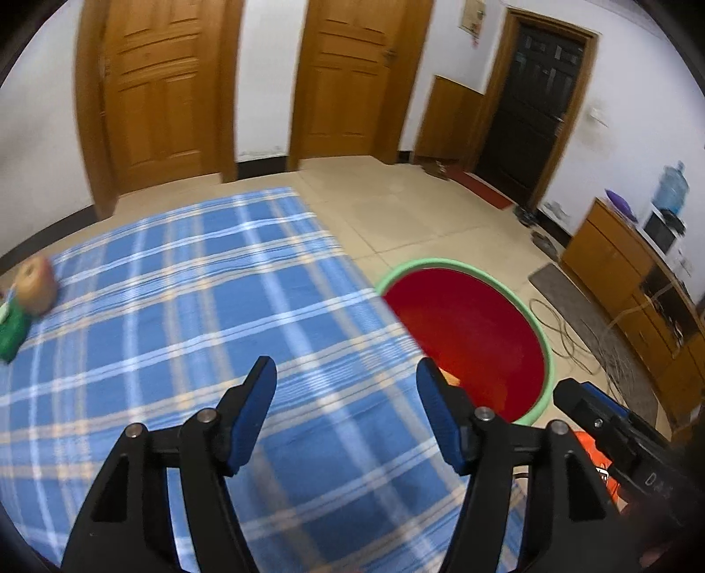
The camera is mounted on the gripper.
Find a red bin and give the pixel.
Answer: [476, 326]
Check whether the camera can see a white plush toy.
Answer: nope
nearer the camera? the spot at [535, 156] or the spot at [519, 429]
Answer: the spot at [519, 429]
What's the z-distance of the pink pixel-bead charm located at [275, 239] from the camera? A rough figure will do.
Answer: not in view
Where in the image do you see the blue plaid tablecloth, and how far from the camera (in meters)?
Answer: [176, 308], 0.2 metres
